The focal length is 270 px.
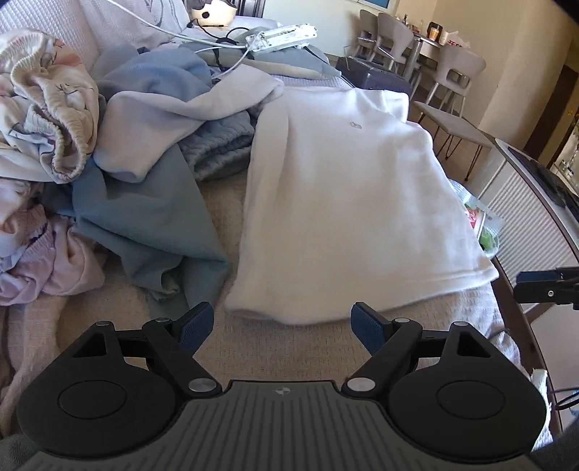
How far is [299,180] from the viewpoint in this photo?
26.6 cm

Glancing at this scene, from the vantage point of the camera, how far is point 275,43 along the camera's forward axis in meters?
0.504

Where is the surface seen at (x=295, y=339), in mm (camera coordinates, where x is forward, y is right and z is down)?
(195, 10, 73)

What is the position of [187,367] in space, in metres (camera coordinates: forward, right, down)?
(0.066, -0.026, 0.035)

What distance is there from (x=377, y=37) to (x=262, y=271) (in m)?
3.049

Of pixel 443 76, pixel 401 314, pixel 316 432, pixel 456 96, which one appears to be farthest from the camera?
pixel 456 96

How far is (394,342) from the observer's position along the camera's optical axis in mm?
77

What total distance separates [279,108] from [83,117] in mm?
232

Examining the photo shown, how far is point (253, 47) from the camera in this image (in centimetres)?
49.5

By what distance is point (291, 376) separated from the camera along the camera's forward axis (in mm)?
177

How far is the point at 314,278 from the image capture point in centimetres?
21.8

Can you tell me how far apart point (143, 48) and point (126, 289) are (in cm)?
52.1

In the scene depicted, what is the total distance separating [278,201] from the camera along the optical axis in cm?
24.2

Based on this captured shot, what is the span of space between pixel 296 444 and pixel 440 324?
0.223 meters

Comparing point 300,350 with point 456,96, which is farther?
point 456,96

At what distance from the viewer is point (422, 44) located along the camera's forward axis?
179.6 cm

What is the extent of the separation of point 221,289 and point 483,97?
340.7cm

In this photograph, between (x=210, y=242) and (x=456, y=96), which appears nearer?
(x=210, y=242)

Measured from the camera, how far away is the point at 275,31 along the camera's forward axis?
499mm

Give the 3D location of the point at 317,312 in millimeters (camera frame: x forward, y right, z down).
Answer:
(203, 27, 54)

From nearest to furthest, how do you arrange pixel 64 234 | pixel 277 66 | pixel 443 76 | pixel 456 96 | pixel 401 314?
pixel 64 234, pixel 401 314, pixel 277 66, pixel 443 76, pixel 456 96

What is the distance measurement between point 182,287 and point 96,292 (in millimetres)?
75

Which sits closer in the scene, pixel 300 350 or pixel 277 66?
pixel 300 350
